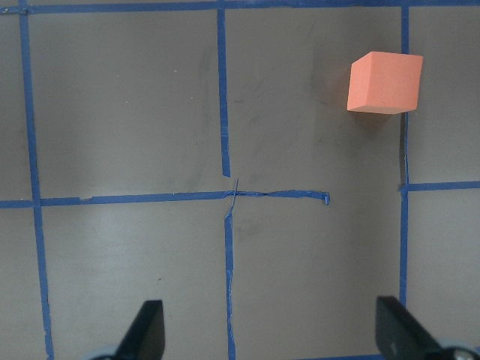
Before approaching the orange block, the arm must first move 5.7in right and 5.8in up.
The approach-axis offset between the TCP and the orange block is 9.5in.
